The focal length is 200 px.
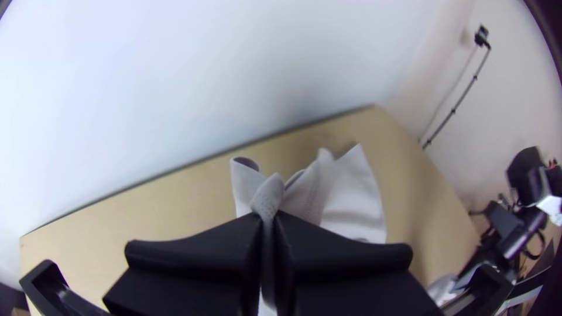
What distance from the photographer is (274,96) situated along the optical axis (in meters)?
0.389

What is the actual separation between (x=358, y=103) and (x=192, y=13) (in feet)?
1.868

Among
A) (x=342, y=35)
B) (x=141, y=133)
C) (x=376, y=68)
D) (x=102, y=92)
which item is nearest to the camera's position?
(x=102, y=92)

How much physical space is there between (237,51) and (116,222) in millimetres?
364

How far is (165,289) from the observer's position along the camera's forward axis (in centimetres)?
3.3

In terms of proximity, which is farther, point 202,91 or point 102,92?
point 202,91

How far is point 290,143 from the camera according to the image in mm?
448

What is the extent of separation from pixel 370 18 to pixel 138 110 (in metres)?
0.503

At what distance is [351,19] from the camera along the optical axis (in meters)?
0.316

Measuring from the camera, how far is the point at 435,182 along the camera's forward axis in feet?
1.443

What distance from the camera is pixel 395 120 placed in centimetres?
57.4

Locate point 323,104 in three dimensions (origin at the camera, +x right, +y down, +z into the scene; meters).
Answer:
(0.143, -0.146, 0.501)

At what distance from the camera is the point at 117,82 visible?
19.5cm

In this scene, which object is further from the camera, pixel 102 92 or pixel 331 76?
pixel 331 76

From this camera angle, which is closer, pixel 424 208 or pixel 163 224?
pixel 163 224

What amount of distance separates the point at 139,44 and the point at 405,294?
29.5cm

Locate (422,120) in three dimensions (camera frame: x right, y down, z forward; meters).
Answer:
(1.300, -0.339, 1.320)

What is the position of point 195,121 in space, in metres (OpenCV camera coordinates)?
(-0.127, -0.068, 0.332)

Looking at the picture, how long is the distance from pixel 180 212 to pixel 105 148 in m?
0.171

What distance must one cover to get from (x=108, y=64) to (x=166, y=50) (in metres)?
0.081

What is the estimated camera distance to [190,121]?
324 mm

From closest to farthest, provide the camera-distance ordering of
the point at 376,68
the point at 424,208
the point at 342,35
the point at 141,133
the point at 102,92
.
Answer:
1. the point at 102,92
2. the point at 141,133
3. the point at 342,35
4. the point at 424,208
5. the point at 376,68

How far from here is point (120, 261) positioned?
24.4 centimetres
